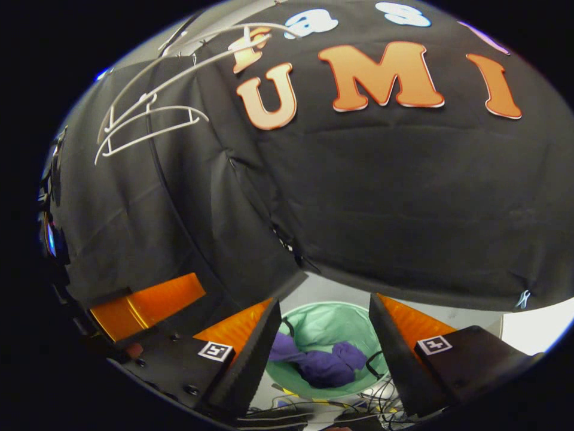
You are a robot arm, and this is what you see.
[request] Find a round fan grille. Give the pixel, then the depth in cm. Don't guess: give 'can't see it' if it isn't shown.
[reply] can't see it
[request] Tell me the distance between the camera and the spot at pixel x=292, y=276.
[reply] 114 centimeters.
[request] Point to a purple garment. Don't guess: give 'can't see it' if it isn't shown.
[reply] x=319, y=361
